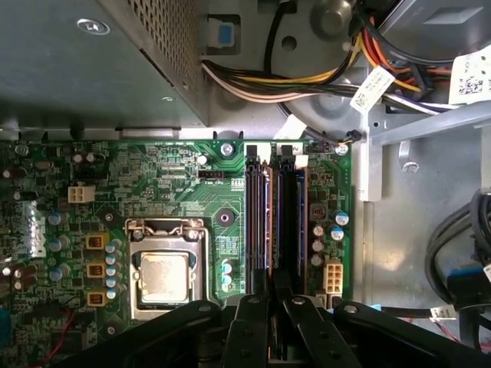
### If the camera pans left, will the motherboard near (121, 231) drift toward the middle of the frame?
yes

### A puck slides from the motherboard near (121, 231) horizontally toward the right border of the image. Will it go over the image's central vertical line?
yes

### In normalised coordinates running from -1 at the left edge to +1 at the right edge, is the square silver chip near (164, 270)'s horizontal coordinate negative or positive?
negative

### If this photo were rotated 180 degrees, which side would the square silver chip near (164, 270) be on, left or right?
right

